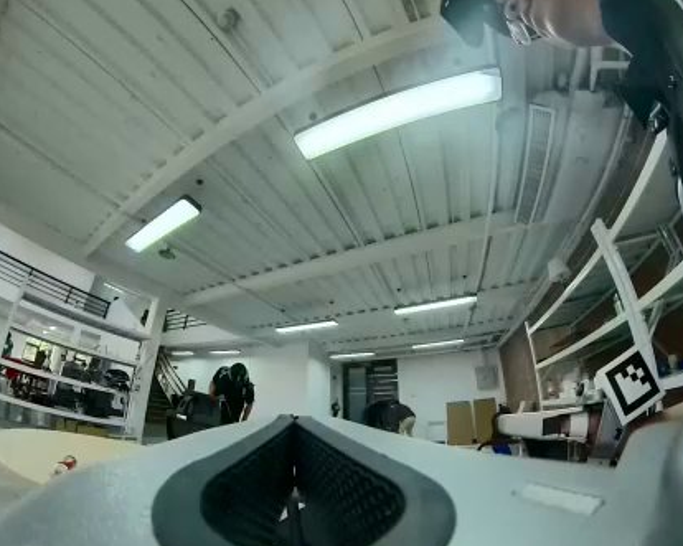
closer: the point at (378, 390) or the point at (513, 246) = the point at (513, 246)
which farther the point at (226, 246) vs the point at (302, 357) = the point at (302, 357)
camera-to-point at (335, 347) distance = 22 ft
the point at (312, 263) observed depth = 10 ft
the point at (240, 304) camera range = 14 ft
